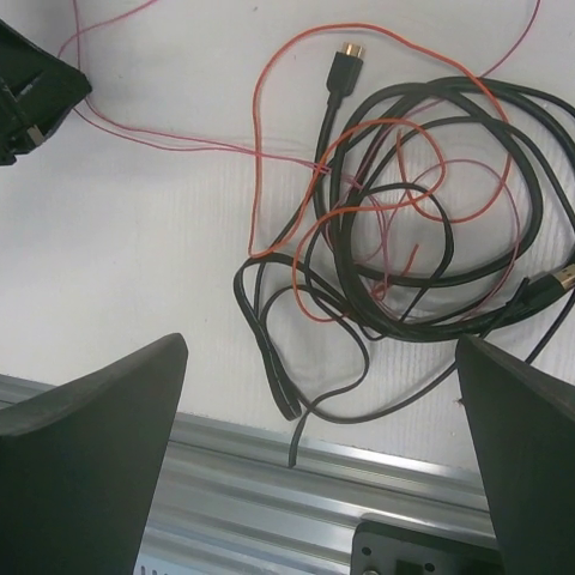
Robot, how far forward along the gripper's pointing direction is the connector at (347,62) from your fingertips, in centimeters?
In the gripper's forward direction, the gap from the tips to the connector at (347,62) measures 17.2 centimeters.
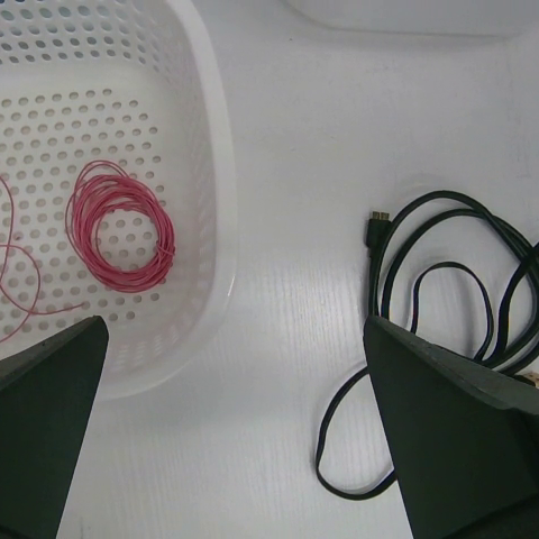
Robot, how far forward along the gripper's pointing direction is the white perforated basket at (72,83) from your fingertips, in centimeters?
In the gripper's forward direction, the gap from the tips to the white perforated basket at (72,83) measures 22.2 centimeters.
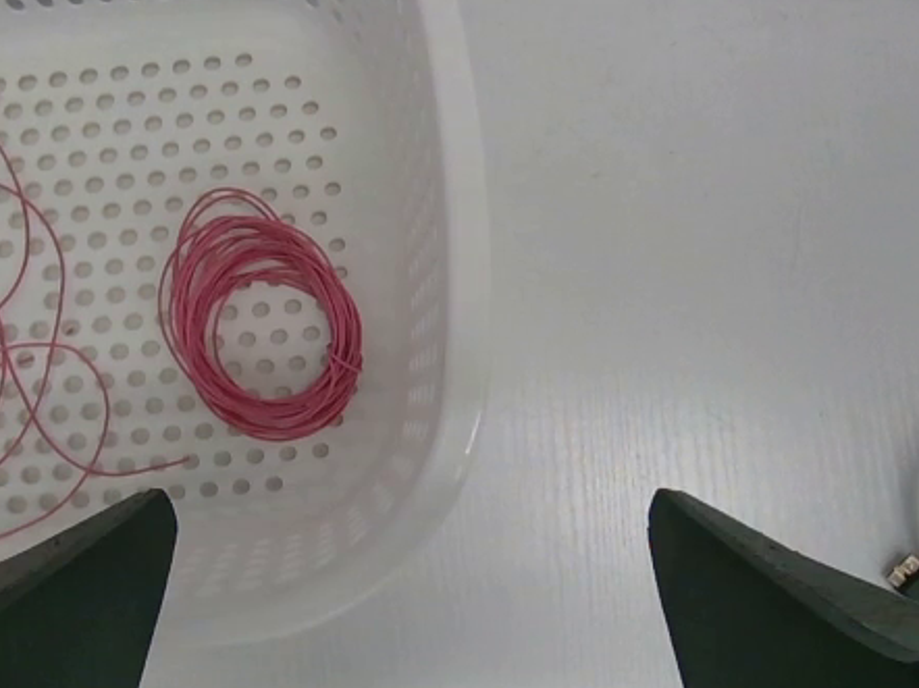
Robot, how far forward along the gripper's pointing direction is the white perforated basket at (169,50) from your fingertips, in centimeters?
In the gripper's forward direction, the gap from the tips to the white perforated basket at (169,50) measures 22.0 centimeters.
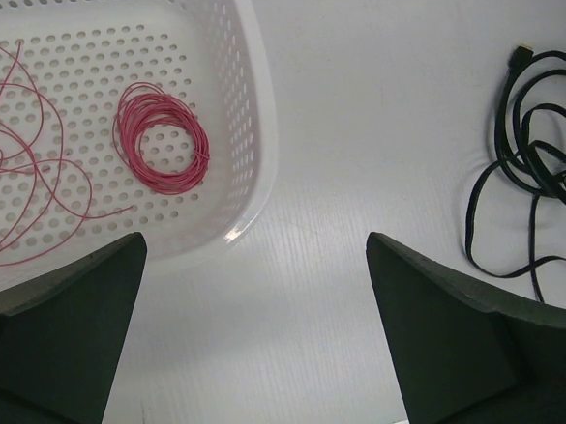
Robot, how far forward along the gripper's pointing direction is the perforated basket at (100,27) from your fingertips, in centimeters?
In the gripper's forward direction, the gap from the tips to the perforated basket at (100,27) measures 22.3 centimeters.
